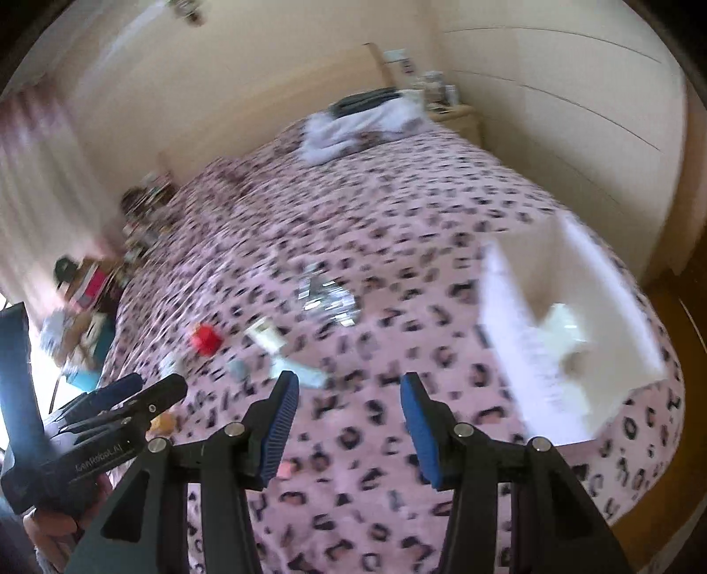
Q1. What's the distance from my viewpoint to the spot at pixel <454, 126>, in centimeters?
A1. 127.6 centimetres

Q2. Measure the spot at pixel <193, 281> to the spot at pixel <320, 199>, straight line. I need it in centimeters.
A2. 45.8 centimetres

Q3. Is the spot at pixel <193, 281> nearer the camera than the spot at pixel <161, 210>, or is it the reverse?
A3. the spot at pixel <193, 281>

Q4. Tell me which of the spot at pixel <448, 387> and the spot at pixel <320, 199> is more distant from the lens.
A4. the spot at pixel <320, 199>

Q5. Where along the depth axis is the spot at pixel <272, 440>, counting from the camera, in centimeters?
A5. 8.0 centimetres

